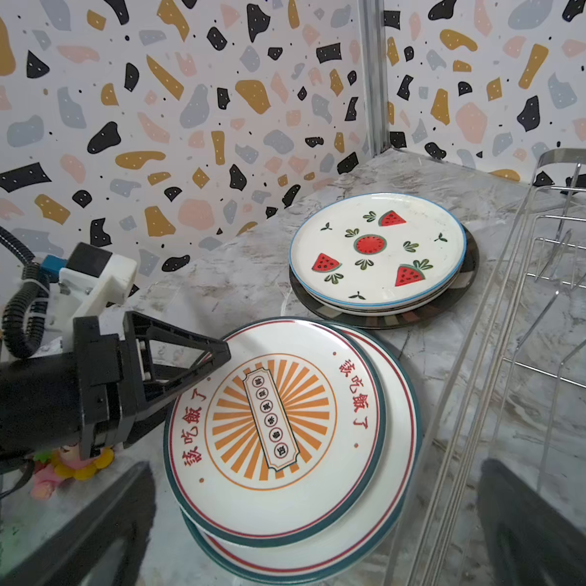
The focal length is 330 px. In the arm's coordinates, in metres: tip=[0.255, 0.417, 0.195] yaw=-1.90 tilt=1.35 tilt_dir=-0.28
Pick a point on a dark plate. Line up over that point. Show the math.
Dark plate: at (371, 322)
Spot straight below the gripper: below the image
Error right in the image ≈ 0.030 m
Error up in the image ≈ 0.196 m
Image right, in the arm's axes = (cos(yaw), sin(yaw)) = (cos(-1.90), sin(-1.90)) = (-0.323, -0.946)
Image up, in the arm's axes = (-sin(yaw), cos(yaw)) = (0.946, -0.323)
Move = error right × image right + error up × image up = 0.030 × (-0.323, -0.946) + 0.196 × (0.946, -0.323) = (0.176, -0.092) m
Target = tip + move = (0.255, 0.417) + (0.176, -0.092) = (0.431, 0.325) m
Distance to move = √(0.176² + (-0.092)²) = 0.199 m
Lined up already (within 0.02 m)? 0.199 ≥ 0.02, so no
